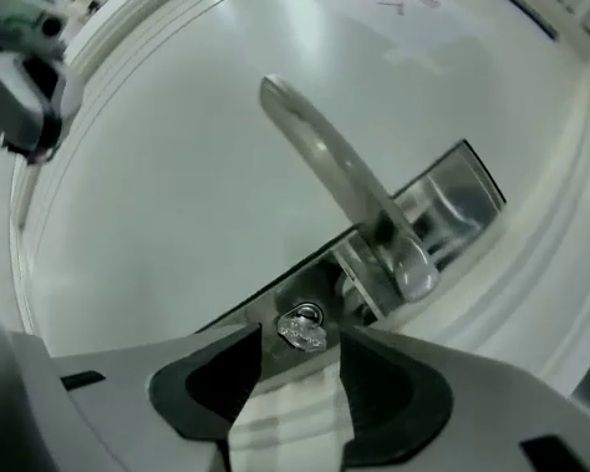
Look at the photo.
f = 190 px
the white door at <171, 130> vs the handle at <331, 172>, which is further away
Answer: white door
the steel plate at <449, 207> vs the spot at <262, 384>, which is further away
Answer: spot at <262, 384>
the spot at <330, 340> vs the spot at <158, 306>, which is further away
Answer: spot at <158, 306>
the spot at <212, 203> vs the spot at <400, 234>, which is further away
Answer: spot at <212, 203>
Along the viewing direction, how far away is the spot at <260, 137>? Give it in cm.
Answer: 16.1
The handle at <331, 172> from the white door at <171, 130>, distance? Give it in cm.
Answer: 21.1
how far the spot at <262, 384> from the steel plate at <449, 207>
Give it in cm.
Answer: 22.2
